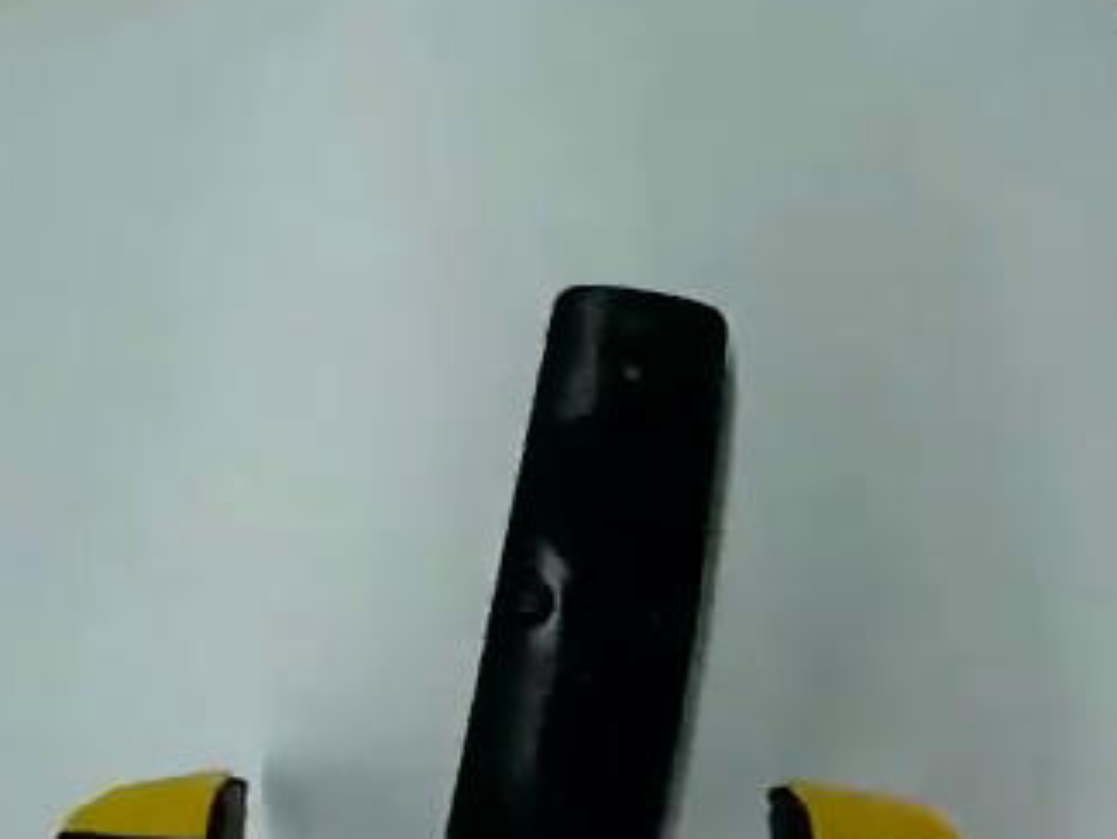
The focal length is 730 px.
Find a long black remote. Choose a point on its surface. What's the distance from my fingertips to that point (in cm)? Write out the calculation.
Where the fingertips would meet: pixel (502, 703), depth ~ 12.4 cm
Long black remote: pixel (561, 796), depth ~ 12.0 cm
Forward = object depth - fingertip depth = 12.0 - 12.4 = -0.4 cm
Right of the fingertips ~ 1.1 cm
Down from the fingertips ~ 1.7 cm
Total distance = sqrt(forward**2 + right**2 + down**2) = sqrt((-0.4)**2 + 1.1**2 + 1.7**2) = 2.1 cm
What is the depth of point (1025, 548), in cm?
14.8
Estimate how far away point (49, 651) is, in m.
0.149
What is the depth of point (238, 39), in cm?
21.9
